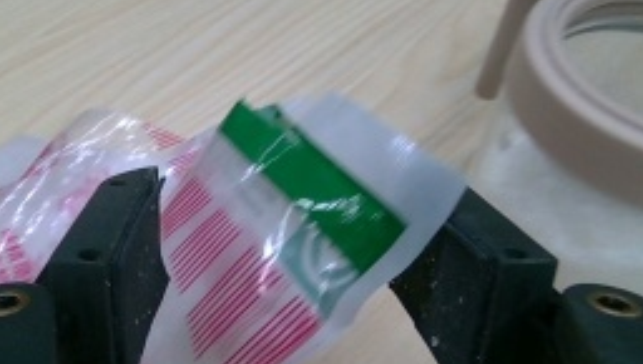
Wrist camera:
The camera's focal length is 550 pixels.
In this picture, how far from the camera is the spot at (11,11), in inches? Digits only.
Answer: 12.4
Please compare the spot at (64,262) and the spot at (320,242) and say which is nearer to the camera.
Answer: spot at (64,262)
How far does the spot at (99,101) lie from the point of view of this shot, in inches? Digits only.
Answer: 10.4
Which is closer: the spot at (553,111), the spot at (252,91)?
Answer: spot at (553,111)
